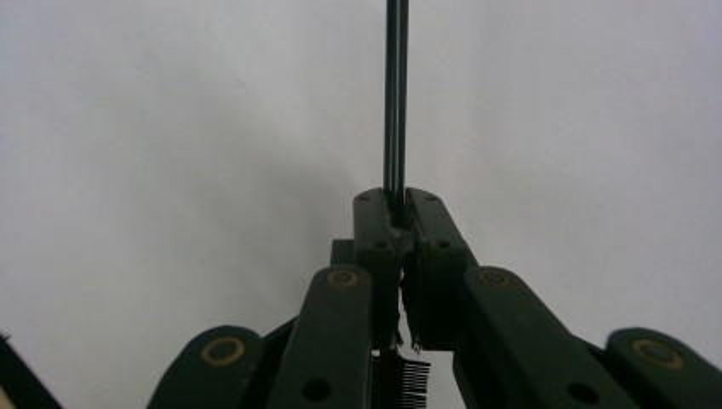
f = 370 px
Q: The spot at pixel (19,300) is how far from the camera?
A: 17.7cm.
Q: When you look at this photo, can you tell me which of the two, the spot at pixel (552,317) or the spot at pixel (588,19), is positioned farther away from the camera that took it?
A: The spot at pixel (588,19).
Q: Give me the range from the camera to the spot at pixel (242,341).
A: 5.8cm.
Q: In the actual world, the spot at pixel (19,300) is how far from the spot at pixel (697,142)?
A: 30.7cm.
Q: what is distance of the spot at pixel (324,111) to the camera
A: 15.7cm.
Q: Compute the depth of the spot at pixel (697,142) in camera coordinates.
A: 14.5cm.
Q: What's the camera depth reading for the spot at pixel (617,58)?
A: 14.5cm.
